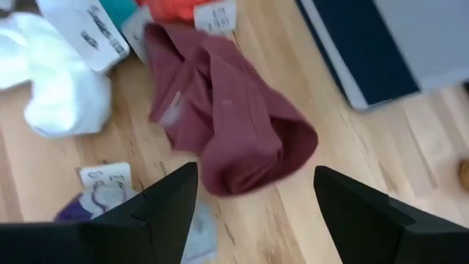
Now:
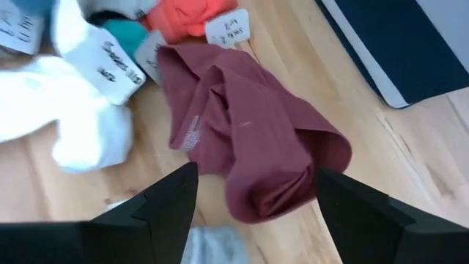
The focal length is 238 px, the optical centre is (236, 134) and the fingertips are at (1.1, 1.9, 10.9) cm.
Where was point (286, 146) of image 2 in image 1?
[262, 131]
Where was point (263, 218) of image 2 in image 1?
[232, 194]
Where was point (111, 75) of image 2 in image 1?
[94, 42]
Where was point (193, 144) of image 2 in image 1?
[173, 120]
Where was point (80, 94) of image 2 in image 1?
[59, 56]
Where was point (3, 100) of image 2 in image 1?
out of view
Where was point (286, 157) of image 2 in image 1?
[261, 141]
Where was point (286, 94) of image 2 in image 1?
[264, 85]
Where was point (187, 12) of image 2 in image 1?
out of view
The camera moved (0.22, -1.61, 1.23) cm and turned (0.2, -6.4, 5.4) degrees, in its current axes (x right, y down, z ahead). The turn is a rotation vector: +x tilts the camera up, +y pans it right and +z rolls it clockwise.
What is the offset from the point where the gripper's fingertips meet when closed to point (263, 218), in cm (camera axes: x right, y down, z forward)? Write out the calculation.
Match in image 1: (232, 194)
Lens distortion: small
Corrected for the turn = (232, 194) rotated by (-0.2, 6.4, -5.4) degrees = (264, 194)
Parallax in y = 194 - 218 = -24 px
Pixels from centre = 194 - 134 = 60 px
Depth = (focal length × move down - pixels from centre × move ahead) / parallax = (238 × (-1.61) - 60 × 1.23) / (-24) = (-383.18 - 73.8) / (-24) = -456.98 / (-24) = 19.0 cm
Right of the camera = (x - centre x) × depth / focal length = (263 - 236) × 19.0 / 238 = 2.2 cm
Down from the camera = (y - centre y) × depth / focal length = (218 - 134) × 19.0 / 238 = 6.7 cm
Offset = (right, down, depth) - fingertips = (2.2, 6.7, 19.0) - (1.1, 1.9, 10.9) = (1.1, 4.8, 8.1) cm
If I closed now, would that point be between the fingertips? no
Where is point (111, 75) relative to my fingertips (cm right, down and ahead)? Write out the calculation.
Match in image 1: (94, 42)
Lens distortion: small, but there's too little parallax to triangulate reliably
Estimated depth ≈ 17.9 cm
Right of the camera = (x - centre x) × depth / focal length = (111 - 236) × 17.9 / 238 = -9.4 cm
Down from the camera = (y - centre y) × depth / focal length = (75 - 134) × 17.9 / 238 = -4.4 cm
Offset = (right, down, depth) - fingertips = (-9.4, -4.4, 17.9) - (1.1, 1.9, 10.9) = (-10.5, -6.3, 7.0) cm
If I closed now, would that point be between the fingertips? no
